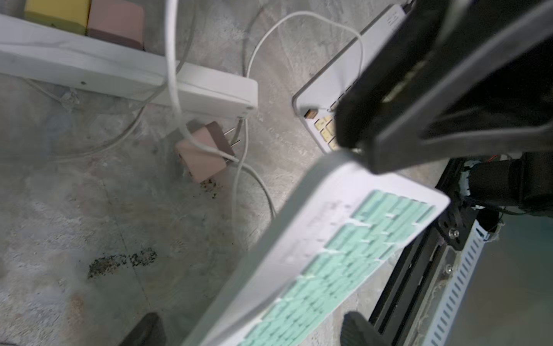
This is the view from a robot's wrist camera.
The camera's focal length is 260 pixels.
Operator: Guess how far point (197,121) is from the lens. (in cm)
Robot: 26.0 cm or so.
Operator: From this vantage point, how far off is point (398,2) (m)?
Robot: Its depth is about 0.416 m.
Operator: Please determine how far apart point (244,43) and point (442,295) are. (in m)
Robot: Looks like 0.422 m.
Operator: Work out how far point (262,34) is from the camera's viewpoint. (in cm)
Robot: Maybe 30.3 cm.
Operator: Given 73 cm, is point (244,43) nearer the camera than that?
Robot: yes
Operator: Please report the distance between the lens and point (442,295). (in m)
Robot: It's 0.398 m away.
